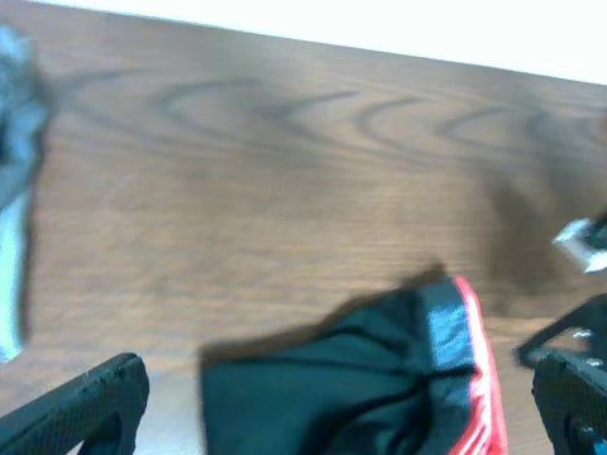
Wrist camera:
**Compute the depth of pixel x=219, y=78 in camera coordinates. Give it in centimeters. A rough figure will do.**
43 cm

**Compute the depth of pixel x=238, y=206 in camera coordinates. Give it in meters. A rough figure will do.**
0.40 m

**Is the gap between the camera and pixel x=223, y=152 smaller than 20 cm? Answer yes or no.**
no

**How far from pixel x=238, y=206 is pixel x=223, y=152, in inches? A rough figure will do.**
2 in

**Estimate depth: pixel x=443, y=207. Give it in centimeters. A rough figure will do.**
45 cm

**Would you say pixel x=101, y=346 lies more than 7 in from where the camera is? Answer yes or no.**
yes

